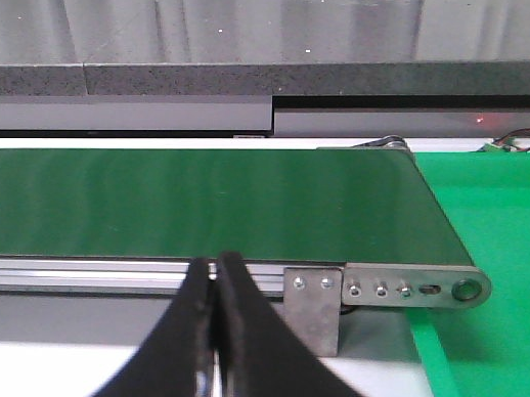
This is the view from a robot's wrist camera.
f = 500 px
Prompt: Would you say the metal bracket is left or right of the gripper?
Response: Right

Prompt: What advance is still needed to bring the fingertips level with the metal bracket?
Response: 15.4 centimetres

